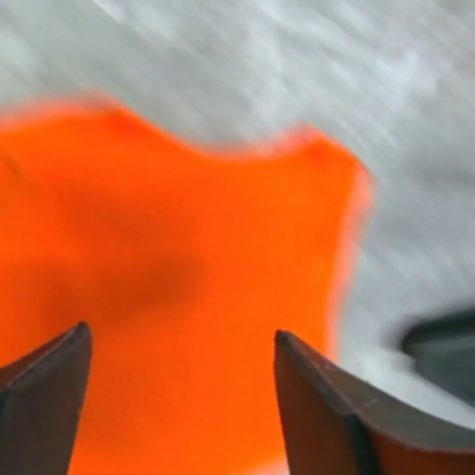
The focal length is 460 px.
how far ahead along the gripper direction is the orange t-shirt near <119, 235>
About 7.5 cm along the axis.

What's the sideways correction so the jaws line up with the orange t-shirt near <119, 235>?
Estimate: 3.3 cm to the left.

